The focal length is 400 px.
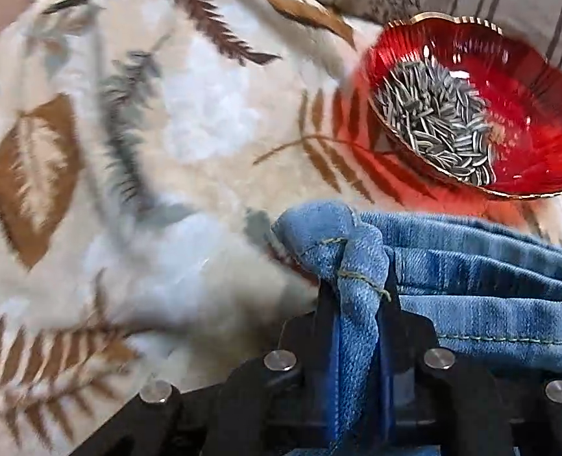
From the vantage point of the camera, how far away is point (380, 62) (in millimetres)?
305

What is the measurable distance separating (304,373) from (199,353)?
153mm

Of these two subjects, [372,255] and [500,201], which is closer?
[372,255]

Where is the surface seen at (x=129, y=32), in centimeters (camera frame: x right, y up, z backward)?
(-16.7, 19.5, -36.0)

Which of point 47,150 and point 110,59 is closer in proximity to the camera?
point 47,150

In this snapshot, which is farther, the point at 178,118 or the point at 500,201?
the point at 178,118

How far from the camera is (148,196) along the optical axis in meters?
0.226

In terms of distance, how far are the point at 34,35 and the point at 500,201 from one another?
0.519 m

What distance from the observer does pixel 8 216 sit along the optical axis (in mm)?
255

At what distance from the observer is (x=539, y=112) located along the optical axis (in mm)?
303

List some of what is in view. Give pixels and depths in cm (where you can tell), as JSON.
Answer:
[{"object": "jeans", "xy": [515, 305]}, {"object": "leaf-print blanket", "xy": [48, 150], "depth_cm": 28.6}]

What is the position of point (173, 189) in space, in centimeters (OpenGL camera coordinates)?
(-6.4, 2.1, -22.8)

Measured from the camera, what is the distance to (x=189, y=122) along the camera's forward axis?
0.306 m

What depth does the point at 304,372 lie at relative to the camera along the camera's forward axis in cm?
7.9

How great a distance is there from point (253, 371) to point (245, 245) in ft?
0.406

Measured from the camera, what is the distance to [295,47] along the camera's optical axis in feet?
1.118

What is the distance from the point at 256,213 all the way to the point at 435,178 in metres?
0.135

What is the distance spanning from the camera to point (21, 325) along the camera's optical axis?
217 millimetres
